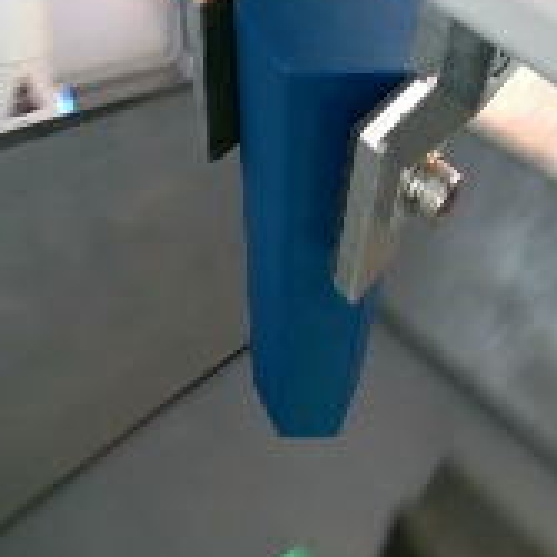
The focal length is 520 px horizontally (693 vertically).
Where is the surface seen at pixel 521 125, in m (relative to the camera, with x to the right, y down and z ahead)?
(0.312, -0.147, 0.685)

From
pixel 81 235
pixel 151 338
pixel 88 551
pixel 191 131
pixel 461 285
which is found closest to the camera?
pixel 88 551

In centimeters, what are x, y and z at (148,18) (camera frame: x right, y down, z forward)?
(-26.7, -39.9, 106.7)

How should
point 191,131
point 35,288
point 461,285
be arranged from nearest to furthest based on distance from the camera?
point 35,288
point 191,131
point 461,285

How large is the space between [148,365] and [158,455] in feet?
0.206

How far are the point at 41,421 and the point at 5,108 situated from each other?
0.292 m

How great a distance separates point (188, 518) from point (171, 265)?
0.589ft

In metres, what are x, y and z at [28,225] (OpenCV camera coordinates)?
(-0.205, -0.033, 0.420)

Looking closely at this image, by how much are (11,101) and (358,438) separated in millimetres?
457

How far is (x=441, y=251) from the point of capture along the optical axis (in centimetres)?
62.2

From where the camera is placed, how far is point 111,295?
0.460 m

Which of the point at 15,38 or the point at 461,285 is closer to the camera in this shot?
the point at 15,38

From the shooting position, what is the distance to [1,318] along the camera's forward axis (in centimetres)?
39.9

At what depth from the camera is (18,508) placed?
0.394 m

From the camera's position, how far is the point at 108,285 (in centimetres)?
46.0

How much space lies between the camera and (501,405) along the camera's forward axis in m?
0.561

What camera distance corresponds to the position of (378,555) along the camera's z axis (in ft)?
1.350

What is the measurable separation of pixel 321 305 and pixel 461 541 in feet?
1.150

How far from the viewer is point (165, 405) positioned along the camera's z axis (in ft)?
1.598

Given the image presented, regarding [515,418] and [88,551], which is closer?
[88,551]

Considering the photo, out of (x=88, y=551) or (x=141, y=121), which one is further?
(x=141, y=121)

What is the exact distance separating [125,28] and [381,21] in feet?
3.338

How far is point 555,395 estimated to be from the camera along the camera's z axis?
1.790 feet
